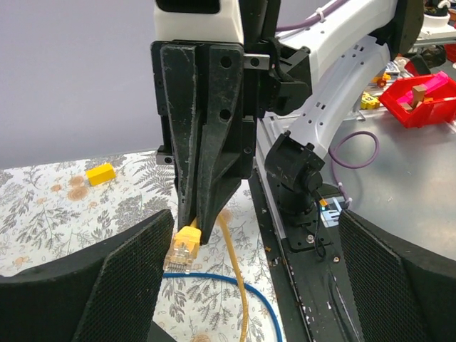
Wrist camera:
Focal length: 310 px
Query: Is the yellow network plug @ (183, 251) positioned less than 0.02 metres from the arm's fingertips? Write 1 for yes and 0 for no.
Result: 0
